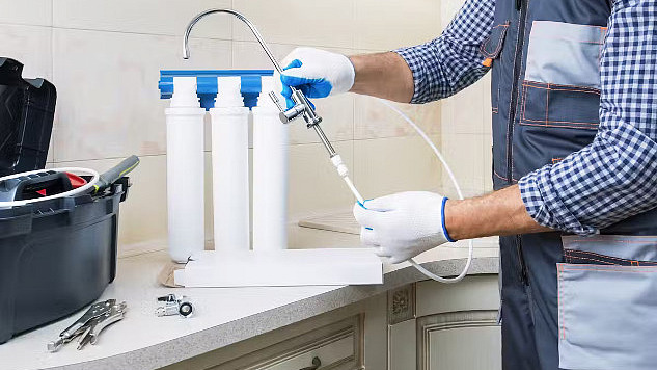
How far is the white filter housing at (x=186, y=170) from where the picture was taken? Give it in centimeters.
The white filter housing at (x=186, y=170) sits about 193.2 centimeters away.
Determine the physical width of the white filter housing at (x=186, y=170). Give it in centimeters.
Around 5.8 centimeters across.
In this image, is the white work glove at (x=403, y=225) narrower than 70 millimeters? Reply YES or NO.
NO
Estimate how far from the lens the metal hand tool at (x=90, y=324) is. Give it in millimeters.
1578 millimeters from the camera.
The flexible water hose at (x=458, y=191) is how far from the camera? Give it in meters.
Somewhere near 1.896 meters.
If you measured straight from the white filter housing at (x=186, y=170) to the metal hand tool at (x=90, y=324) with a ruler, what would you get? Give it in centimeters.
The distance is about 42.0 centimeters.
